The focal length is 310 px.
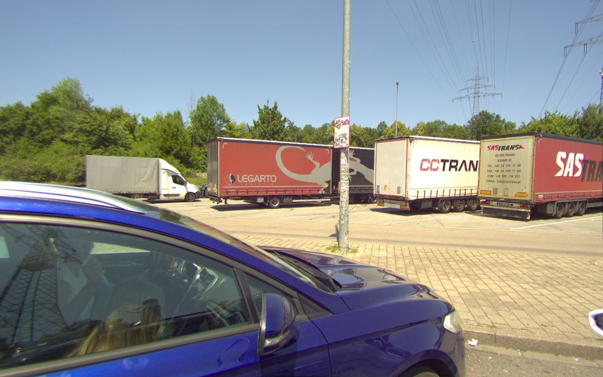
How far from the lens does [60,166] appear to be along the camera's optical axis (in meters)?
28.3

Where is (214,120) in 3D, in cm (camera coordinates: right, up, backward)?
(-1177, 891, -4072)

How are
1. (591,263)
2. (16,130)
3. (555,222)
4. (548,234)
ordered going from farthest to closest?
(16,130)
(555,222)
(548,234)
(591,263)

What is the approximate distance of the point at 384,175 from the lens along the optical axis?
1715cm

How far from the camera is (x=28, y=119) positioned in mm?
37892

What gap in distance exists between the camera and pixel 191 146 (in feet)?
127

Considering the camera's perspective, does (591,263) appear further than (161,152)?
No

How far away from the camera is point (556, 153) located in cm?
1544

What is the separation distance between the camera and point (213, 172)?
1753 centimetres

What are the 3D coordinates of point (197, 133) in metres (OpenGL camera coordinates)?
(-14.28, 7.43, -41.53)

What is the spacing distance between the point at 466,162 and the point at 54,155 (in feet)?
133

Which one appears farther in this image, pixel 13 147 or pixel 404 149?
pixel 13 147

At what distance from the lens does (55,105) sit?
39.5 meters

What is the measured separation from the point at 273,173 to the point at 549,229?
1360cm

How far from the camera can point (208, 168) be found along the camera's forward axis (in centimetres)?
1892

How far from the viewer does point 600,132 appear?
34.9 metres

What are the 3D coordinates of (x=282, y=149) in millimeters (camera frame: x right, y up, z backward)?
(-1324, 2470, -19278)

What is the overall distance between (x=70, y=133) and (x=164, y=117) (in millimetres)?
11999

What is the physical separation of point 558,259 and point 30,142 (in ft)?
166

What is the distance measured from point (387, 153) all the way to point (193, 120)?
36441 mm

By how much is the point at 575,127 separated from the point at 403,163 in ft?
112

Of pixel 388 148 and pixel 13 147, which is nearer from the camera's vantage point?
pixel 388 148

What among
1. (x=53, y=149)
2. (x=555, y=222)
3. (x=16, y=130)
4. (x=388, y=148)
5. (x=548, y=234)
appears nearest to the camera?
(x=548, y=234)
